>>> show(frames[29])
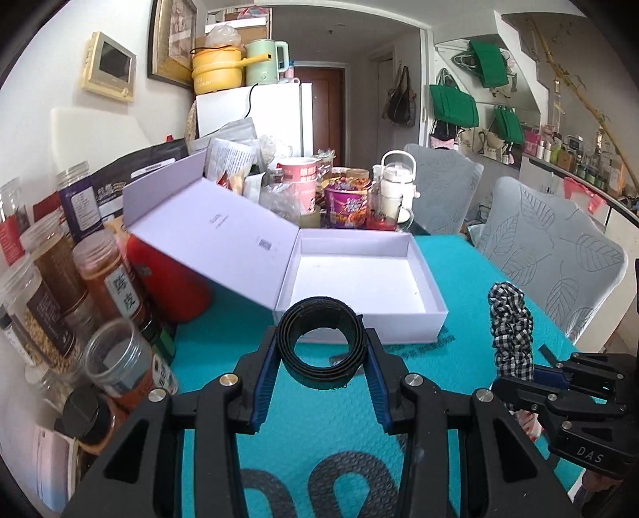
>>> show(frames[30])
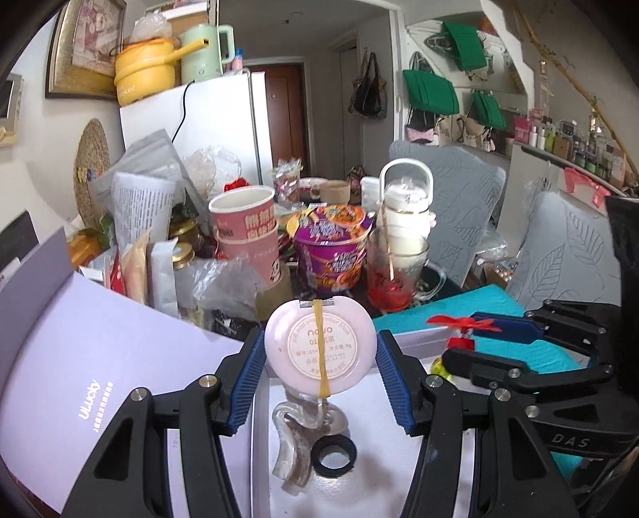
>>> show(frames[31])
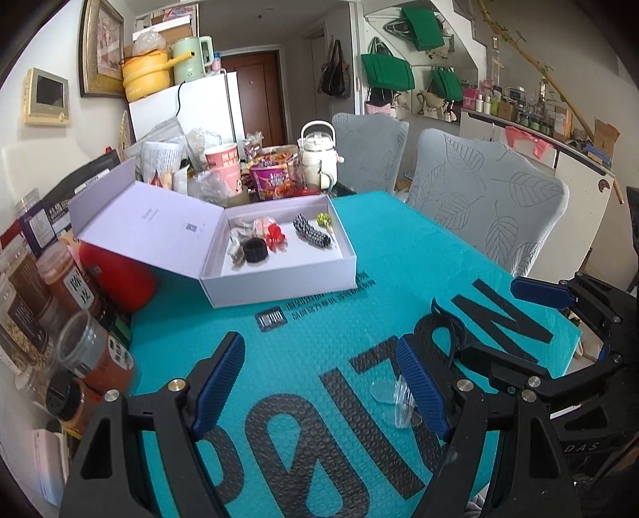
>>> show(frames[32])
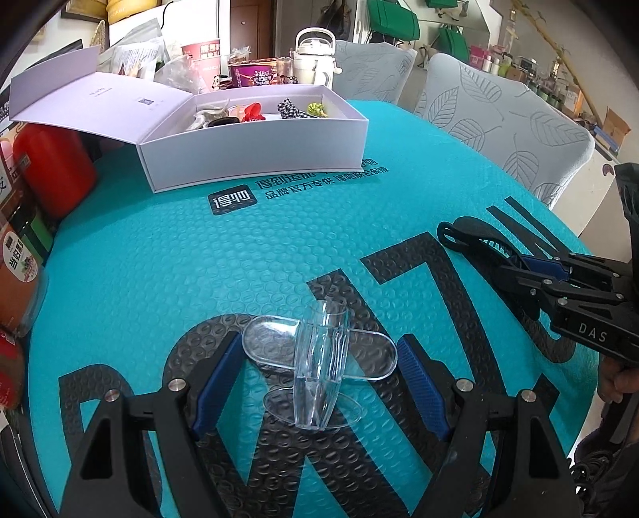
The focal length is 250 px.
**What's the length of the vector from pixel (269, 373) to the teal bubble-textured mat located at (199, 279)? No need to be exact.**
3 inches

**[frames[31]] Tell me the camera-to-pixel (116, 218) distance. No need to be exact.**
12 inches

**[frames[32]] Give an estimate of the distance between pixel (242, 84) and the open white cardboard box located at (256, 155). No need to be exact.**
15 inches

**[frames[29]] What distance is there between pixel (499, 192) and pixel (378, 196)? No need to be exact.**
14 inches

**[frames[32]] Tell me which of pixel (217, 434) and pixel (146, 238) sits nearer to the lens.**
pixel (217, 434)

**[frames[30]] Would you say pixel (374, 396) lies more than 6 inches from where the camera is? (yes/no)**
yes

